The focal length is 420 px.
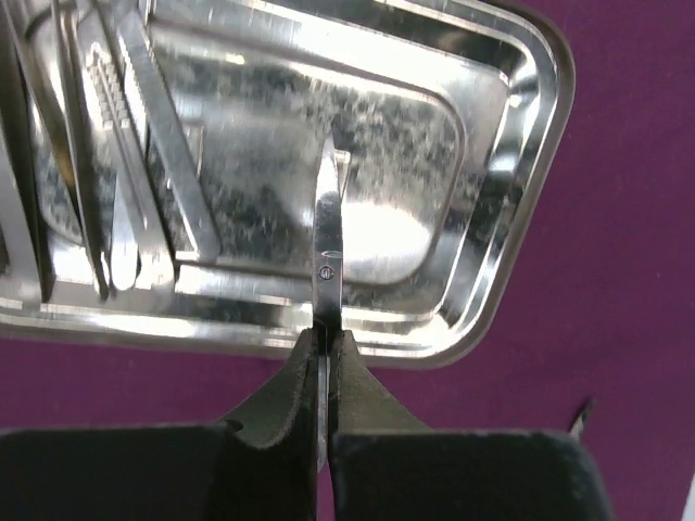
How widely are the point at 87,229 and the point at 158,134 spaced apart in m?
0.05

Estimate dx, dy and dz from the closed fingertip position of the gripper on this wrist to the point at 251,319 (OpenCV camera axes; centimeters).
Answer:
(-4.0, 0.2, 5.0)

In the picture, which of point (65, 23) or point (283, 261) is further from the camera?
point (283, 261)

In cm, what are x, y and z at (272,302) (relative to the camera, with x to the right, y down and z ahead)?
(-3.8, 1.8, 19.7)

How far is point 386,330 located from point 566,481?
0.19m

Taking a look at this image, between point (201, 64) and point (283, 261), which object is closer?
point (201, 64)

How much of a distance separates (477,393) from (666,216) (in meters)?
0.14

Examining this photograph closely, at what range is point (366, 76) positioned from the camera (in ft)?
0.56

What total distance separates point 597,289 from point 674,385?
112 millimetres

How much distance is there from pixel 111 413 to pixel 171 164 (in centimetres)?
12.6

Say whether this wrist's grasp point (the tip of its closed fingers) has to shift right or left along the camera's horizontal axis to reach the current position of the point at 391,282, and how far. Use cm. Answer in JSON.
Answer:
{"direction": "right", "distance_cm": 2.6}

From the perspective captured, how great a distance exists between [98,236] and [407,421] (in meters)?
0.15

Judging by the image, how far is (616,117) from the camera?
0.650ft

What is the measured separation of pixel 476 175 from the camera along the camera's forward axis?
194 millimetres

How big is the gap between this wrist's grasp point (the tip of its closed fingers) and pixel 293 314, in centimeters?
5.8

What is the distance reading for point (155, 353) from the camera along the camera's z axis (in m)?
0.20

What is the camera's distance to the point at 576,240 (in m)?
0.22

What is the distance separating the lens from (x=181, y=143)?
165 mm

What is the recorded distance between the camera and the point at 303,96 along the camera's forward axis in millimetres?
167

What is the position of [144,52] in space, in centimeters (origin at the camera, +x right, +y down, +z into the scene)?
(-7.6, -7.6, 15.1)

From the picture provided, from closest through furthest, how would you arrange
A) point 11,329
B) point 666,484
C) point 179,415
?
1. point 11,329
2. point 179,415
3. point 666,484

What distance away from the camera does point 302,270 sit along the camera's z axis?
194mm

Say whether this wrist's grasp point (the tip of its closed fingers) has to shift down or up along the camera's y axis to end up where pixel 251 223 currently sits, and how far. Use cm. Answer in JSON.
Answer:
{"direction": "up", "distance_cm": 4.2}

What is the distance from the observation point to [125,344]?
0.624 feet

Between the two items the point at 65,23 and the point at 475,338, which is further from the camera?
the point at 475,338

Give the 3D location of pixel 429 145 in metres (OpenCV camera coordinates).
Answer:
(0.033, -0.052, 0.185)

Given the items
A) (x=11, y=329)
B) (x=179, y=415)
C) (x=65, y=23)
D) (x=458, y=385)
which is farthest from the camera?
(x=458, y=385)
